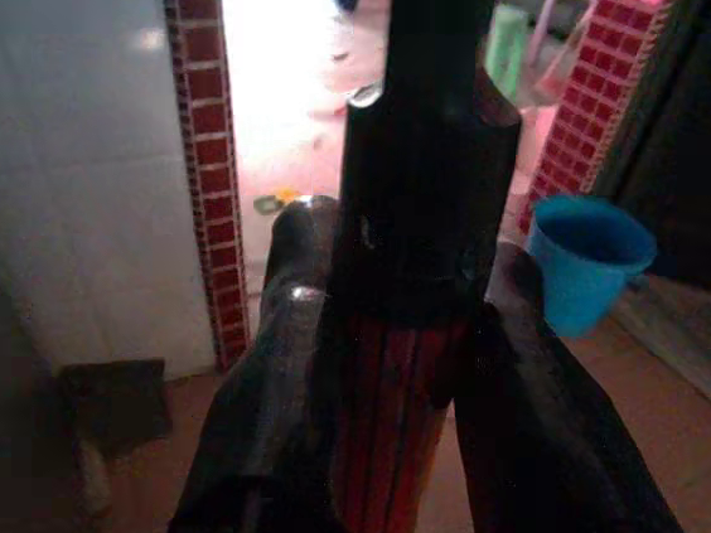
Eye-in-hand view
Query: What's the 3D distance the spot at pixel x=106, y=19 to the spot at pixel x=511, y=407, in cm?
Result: 68.9 cm
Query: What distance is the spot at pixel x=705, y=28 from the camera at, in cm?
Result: 105.9 cm
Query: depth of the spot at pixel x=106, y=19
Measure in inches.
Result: 23.5 in
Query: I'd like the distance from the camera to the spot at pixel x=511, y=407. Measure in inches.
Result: 2.6 in
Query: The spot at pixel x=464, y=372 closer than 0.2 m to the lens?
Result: Yes
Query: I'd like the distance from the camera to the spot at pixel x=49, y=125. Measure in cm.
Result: 64.7 cm
